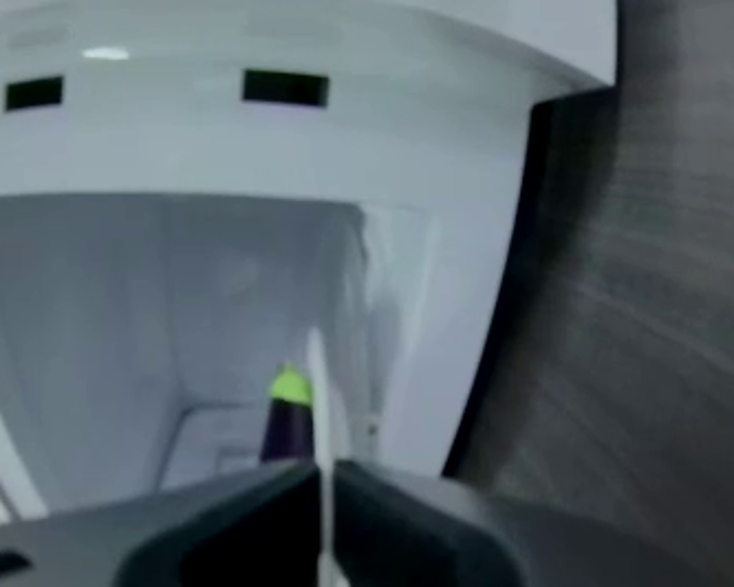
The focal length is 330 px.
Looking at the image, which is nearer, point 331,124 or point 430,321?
point 331,124

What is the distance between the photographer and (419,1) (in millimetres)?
58

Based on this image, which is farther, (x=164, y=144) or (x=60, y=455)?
(x=60, y=455)

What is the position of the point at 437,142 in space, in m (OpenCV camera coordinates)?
(0.023, -0.048, 0.100)

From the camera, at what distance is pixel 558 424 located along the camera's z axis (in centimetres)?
10.8

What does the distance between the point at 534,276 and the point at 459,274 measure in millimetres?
34

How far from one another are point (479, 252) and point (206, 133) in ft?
0.32

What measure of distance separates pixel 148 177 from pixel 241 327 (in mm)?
305

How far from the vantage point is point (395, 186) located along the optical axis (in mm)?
102

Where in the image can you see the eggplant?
(287, 413)

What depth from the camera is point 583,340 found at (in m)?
0.10

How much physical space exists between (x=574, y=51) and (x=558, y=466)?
129 millimetres

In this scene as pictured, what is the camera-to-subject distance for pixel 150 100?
0.244ft

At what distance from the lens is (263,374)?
0.40 meters

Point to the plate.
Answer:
[320,351]

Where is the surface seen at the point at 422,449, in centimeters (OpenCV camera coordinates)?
(2.6, 7.1, 14.3)

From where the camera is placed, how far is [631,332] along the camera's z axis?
8.5 cm

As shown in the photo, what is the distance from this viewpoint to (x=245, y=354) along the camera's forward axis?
0.38 meters
